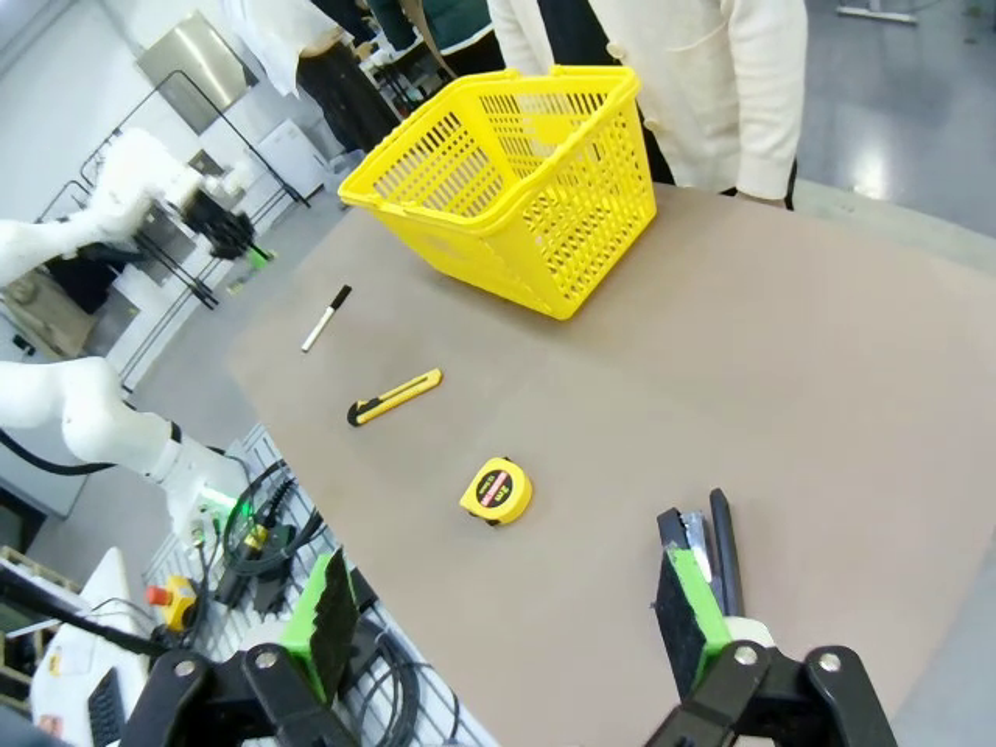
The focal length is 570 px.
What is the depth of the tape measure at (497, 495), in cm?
52.5
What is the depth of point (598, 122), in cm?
48.4
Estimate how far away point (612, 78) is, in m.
0.53
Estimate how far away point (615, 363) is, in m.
0.56
